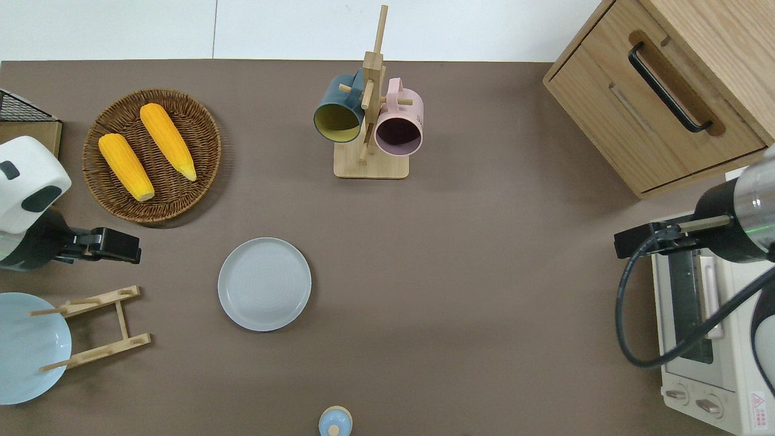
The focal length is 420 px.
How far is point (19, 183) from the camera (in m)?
0.372
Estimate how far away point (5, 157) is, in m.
0.380
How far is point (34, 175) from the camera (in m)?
0.378
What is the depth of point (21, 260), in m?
0.412
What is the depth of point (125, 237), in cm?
49.1
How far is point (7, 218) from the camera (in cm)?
36.6
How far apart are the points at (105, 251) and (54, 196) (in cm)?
9.5
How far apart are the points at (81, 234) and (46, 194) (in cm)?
9.3
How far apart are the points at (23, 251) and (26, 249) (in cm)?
0.4
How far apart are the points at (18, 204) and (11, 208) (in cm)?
0.6
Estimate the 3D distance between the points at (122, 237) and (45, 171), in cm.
12.4
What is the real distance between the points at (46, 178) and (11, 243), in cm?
6.8
